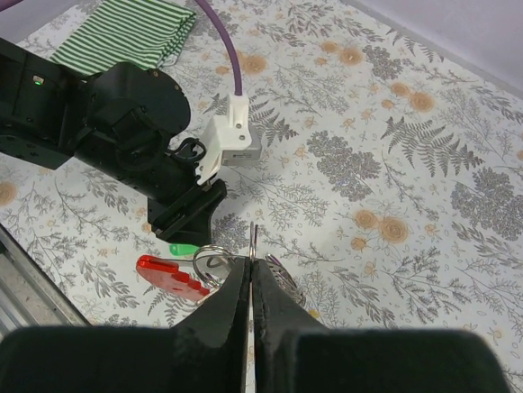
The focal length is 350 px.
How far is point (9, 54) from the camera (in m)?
0.252
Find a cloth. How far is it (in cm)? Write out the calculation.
Pixel: (141, 31)
Opposite edges: (66, 40), (191, 28)
Size in pixels = √((191 − 66)² + (40 − 28)²) = 126 px
Actual size ≈ 22.9 cm
Distance from the camera = focal length × actual size / size in pixels = 350 × 22.9 / 126 = 63.6 cm
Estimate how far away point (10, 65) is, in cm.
25.3
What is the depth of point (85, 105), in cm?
28.4
